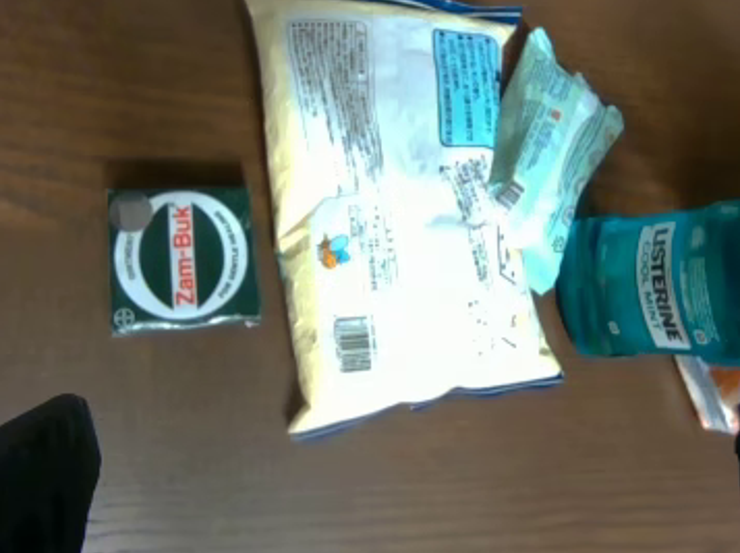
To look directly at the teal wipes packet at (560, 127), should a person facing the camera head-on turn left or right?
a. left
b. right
a. left
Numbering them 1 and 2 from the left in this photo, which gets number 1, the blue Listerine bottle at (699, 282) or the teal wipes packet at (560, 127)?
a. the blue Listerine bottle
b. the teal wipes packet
b. the teal wipes packet
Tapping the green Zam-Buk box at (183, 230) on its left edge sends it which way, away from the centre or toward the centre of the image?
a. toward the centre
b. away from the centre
a. toward the centre
